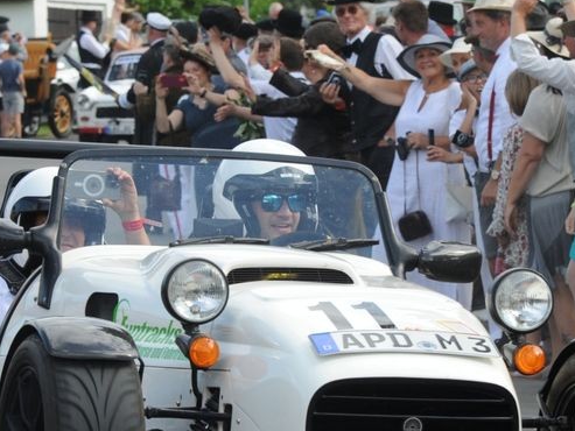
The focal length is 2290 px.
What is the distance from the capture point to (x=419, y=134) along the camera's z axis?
13.7 meters

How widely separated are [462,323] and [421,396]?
0.40 metres

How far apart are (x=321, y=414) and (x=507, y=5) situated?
7311mm

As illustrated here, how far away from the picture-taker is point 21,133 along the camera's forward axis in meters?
39.4

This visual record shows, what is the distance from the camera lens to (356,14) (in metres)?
15.5

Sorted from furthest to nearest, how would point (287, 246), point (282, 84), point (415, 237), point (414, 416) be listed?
point (282, 84)
point (415, 237)
point (287, 246)
point (414, 416)

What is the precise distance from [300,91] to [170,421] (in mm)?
8340

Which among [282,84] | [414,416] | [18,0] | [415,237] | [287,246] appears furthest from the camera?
[18,0]

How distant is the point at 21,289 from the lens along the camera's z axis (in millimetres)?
7919

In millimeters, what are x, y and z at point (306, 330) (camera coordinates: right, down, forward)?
(54, 330, 6561)

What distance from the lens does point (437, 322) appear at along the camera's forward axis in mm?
6748

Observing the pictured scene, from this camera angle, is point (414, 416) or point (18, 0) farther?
point (18, 0)

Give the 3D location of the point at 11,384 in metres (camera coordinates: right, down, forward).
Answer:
(-0.84, 0.51, 6.93)

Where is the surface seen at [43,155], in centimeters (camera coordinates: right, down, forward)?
(-93, -23, 870)

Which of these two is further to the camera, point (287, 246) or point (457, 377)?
point (287, 246)

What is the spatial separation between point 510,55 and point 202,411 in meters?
6.61

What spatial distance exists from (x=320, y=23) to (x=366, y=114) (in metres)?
1.28

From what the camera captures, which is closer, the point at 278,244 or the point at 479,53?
the point at 278,244

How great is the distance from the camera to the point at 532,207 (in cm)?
1289

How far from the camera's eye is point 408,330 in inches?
260

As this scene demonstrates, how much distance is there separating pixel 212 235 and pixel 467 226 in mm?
6404

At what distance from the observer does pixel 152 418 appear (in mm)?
6961

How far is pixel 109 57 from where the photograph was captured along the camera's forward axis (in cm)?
3807
